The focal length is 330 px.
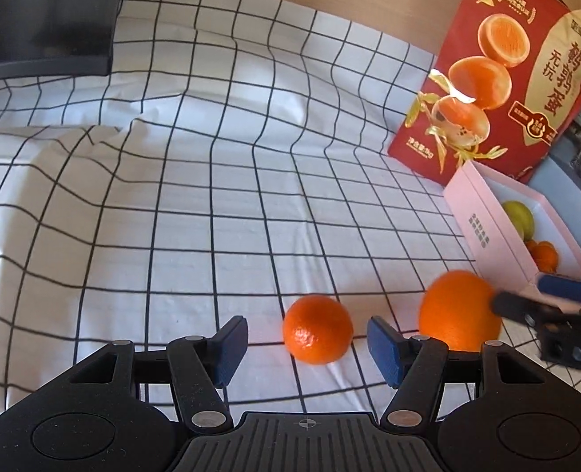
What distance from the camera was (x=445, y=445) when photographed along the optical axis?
4.8 centimetres

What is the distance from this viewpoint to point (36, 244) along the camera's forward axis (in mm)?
181

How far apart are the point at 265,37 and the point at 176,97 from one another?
0.140m

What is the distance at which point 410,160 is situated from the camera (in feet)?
1.473

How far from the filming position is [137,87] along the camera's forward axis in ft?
1.006

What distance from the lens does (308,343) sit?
191 mm

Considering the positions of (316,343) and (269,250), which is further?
(269,250)

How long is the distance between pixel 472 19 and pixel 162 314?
1.487ft

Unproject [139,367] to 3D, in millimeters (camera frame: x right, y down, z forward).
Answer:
(-44, 38, 84)

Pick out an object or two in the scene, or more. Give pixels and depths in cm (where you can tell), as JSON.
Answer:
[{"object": "red printed bag", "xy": [505, 73], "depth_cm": 32.4}, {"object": "small orange", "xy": [318, 329], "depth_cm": 19.3}, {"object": "wrinkled cloth", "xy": [172, 171], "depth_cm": 30.1}, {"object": "pink box", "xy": [478, 224], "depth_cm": 35.6}, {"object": "bigger orange", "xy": [458, 311], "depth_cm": 20.1}, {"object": "dark monitor", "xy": [29, 11]}]

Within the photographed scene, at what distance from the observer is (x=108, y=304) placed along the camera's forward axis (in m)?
0.193

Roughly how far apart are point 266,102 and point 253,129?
1.49 inches

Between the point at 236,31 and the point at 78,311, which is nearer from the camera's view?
the point at 78,311

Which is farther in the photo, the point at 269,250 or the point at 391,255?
the point at 391,255

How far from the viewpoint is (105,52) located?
0.212m

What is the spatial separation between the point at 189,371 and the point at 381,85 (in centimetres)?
45.8

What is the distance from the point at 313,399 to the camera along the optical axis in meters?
0.191

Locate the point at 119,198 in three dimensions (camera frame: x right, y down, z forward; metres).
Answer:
(-0.146, -0.032, 0.255)
